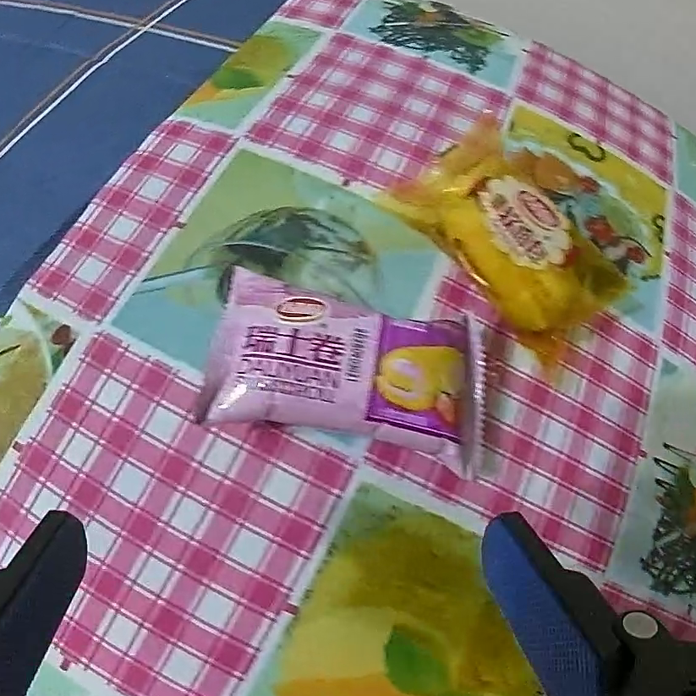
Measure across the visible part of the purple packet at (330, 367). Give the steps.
True size ≈ 10.5 cm
Opposite edges: (212, 344), (483, 398)
Size in the image = √((483 - 212)² + (398 - 344)²) = 276 px
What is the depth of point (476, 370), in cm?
19.1
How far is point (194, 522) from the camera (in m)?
0.192
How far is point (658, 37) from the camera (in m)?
0.244
